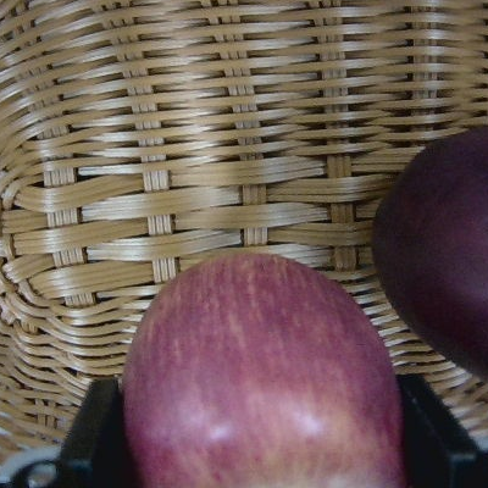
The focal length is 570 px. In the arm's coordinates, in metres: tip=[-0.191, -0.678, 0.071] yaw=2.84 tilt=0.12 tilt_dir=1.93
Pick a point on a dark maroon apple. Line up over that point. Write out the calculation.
Dark maroon apple: at (260, 383)
Spot straight below the gripper: (232, 316)
Error right in the image ~ -0.004 m
Error up in the image ~ 0.029 m, after correcting for the viewing angle (in raw pixels, the point is below the landing spot)
Image right, in the arm's axes = (cos(yaw), sin(yaw)) = (cos(2.84), sin(2.84)) = (-0.955, 0.297)
Image up, in the arm's axes = (-sin(yaw), cos(yaw)) = (-0.297, -0.955)
Move = error right * image right + error up * image up = -0.004 * (-0.955, 0.297) + 0.029 * (-0.297, -0.955) = (-0.005, -0.029) m
Goal = tip + move = (-0.191, -0.678) + (-0.005, -0.029) = (-0.196, -0.707) m
Distance to move = sqrt((-0.005)**2 + (-0.029)**2) = 0.029 m
Lined up before moving (within 0.02 m)? 0.029 >= 0.02, so no
